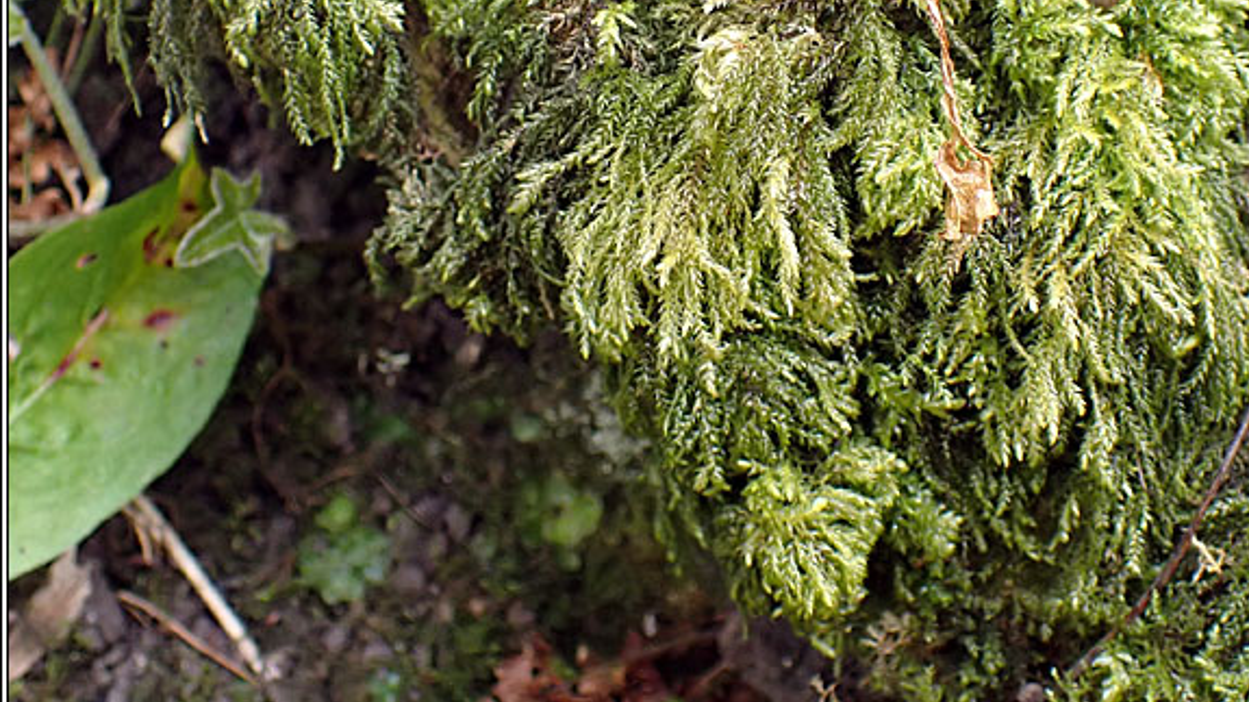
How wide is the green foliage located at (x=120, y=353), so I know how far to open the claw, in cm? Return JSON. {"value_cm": 3.0}
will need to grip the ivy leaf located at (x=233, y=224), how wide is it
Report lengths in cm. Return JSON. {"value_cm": 1.4}
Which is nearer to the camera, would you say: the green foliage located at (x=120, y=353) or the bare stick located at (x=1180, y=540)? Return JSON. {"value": "bare stick"}
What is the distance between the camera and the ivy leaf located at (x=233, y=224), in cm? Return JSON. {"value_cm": 20.5}
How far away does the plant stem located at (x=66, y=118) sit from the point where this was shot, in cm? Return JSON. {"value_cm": 21.3}
